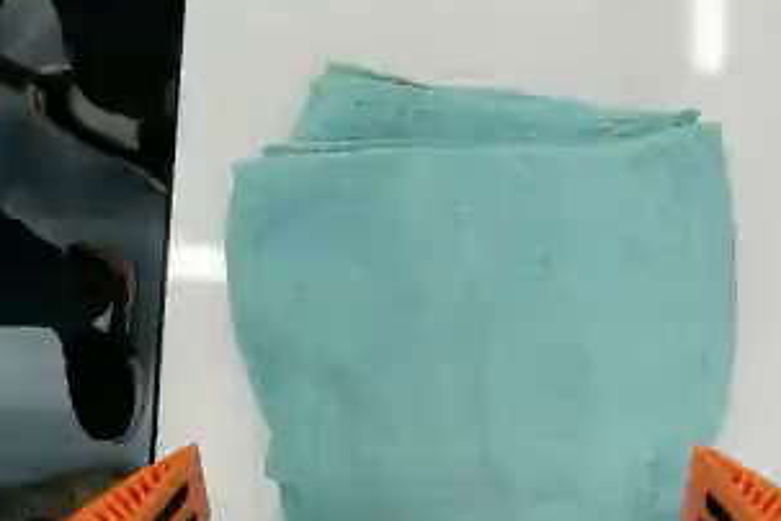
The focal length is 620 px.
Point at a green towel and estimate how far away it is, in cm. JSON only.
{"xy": [483, 277], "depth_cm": 22.7}
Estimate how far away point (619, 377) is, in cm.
23.0
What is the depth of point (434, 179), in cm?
22.9
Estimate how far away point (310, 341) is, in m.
0.222
